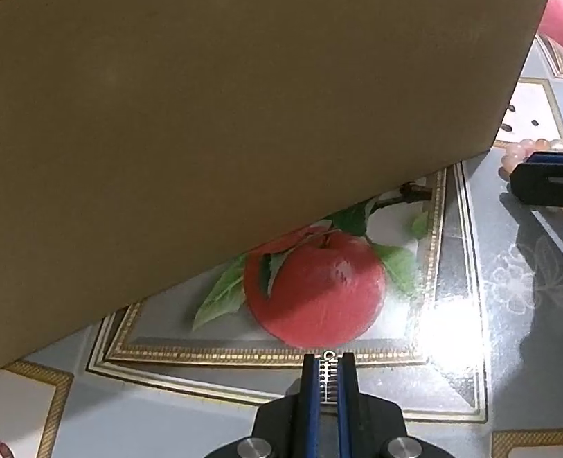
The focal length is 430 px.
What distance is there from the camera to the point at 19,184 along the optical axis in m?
0.087

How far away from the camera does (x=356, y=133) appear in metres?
0.137

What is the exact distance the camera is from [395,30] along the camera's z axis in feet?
0.356

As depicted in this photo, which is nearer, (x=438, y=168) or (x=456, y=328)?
(x=456, y=328)

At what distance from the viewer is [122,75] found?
0.271 ft

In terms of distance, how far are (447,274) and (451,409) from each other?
2.06 inches

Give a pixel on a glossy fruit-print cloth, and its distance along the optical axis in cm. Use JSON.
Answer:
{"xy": [471, 307], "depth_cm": 14.1}

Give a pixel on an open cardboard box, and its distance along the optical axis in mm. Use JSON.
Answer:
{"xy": [160, 113], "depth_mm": 95}

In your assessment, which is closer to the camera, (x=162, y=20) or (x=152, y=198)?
(x=162, y=20)

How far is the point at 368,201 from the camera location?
6.86 inches

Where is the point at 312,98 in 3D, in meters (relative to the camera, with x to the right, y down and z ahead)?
(0.008, -0.037, 0.115)

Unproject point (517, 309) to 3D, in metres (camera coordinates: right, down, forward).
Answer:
(0.088, 0.029, 0.139)

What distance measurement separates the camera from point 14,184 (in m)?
0.086

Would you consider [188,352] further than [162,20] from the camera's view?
Yes

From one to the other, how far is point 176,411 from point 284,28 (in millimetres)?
114

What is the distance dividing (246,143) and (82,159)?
45 millimetres

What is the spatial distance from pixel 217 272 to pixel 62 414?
0.077 m

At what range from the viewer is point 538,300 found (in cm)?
14.1

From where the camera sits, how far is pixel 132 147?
0.323 ft
